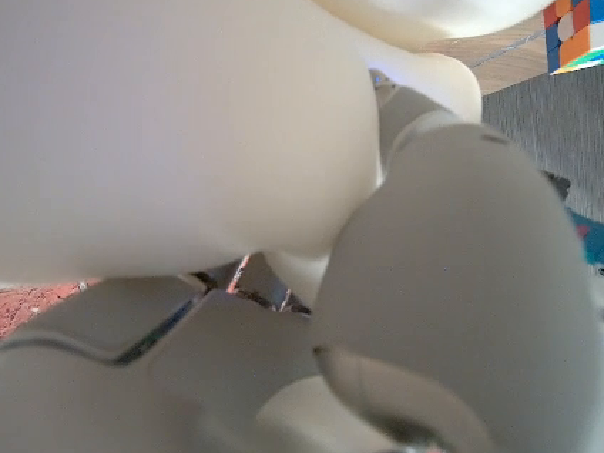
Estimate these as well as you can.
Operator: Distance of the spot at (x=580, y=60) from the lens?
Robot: 24.4 cm.
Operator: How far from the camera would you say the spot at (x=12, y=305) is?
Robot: 42.4 cm.
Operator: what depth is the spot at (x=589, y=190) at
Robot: 134.9 cm.
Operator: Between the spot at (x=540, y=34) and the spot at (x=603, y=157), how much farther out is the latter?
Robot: 101.0 cm.
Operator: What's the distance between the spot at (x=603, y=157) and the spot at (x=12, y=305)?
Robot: 201.2 cm.
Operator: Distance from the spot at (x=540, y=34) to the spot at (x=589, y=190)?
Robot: 146.2 cm.
